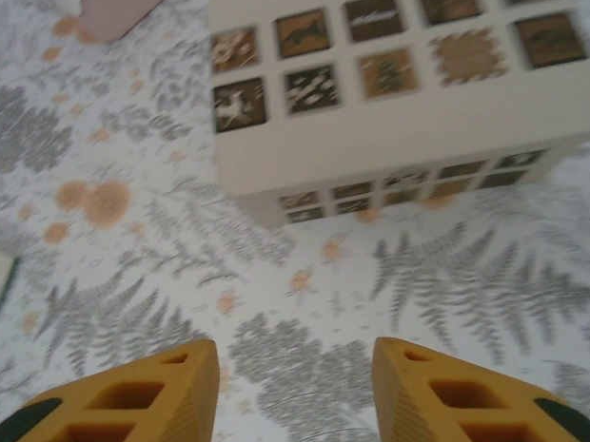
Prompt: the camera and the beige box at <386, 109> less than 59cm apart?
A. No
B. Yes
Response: B. Yes

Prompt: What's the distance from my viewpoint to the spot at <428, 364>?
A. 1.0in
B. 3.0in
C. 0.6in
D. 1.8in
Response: B. 3.0in

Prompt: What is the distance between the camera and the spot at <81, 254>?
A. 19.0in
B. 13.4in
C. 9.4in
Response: B. 13.4in

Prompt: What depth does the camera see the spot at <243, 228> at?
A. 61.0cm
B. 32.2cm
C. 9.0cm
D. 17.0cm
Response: B. 32.2cm

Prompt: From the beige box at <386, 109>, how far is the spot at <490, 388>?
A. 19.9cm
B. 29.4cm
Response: A. 19.9cm

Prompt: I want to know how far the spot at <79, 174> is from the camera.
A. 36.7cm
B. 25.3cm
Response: A. 36.7cm

